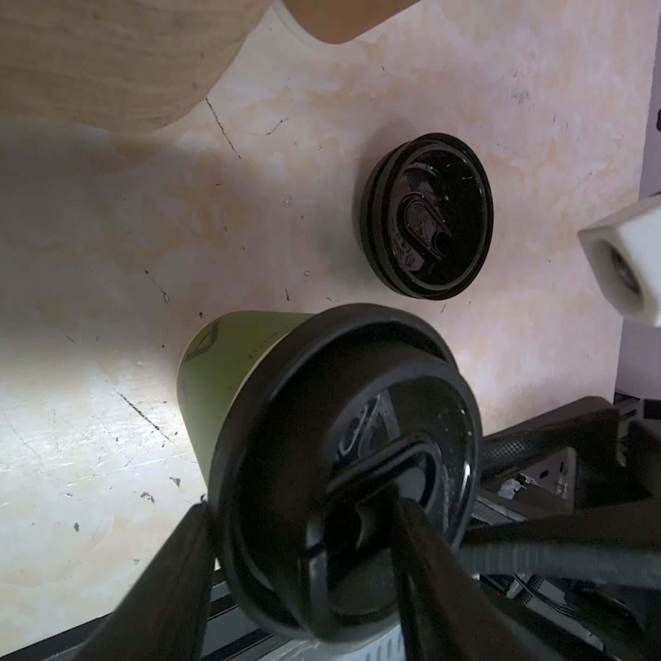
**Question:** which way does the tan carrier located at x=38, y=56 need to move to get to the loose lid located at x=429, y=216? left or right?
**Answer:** Right

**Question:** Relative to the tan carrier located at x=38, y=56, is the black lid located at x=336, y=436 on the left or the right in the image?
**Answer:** Right

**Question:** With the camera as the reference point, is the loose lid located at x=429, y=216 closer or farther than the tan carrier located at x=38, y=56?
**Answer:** Farther

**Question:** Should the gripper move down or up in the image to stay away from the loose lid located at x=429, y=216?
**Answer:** Down

